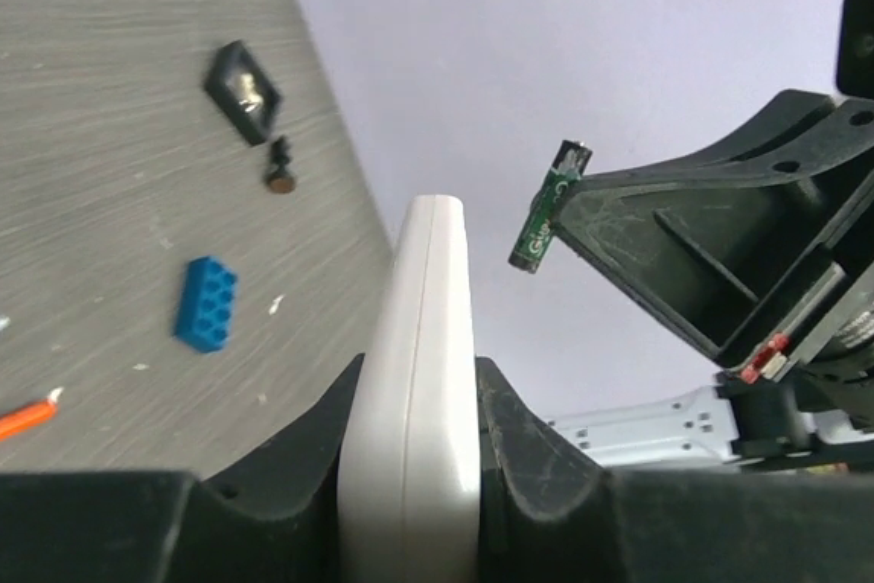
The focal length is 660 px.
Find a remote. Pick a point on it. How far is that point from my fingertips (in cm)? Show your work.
Where the fingertips would meet: pixel (415, 363), depth ≈ 14.9 cm
Remote: pixel (431, 264), depth ≈ 13.1 cm
Forward = object depth − fingertip depth = 13.1 − 14.9 = -1.8 cm
Right of the fingertips ≈ 0.4 cm
Down from the fingertips ≈ -2.2 cm
Straight-line distance = √(forward² + right² + down²) = √((-1.8)² + 0.4² + (-2.2)²) = 2.9 cm
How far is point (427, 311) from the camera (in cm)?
10.9
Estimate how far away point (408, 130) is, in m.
0.813
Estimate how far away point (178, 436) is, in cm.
43.9
